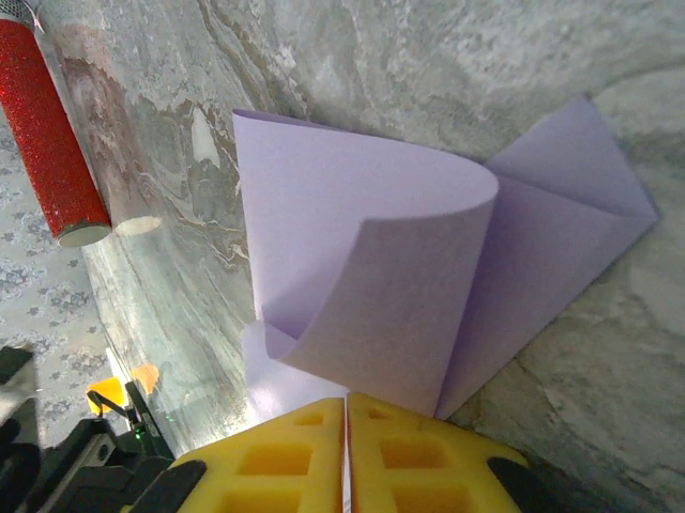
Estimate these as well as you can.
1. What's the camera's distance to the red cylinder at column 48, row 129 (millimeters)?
313
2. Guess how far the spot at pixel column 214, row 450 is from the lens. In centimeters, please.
6.8
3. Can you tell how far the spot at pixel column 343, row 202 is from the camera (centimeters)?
7.7
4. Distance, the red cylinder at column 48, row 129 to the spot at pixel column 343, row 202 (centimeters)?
33.6
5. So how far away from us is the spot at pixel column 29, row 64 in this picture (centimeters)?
32.3
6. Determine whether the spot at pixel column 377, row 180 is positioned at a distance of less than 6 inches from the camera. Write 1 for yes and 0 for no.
1
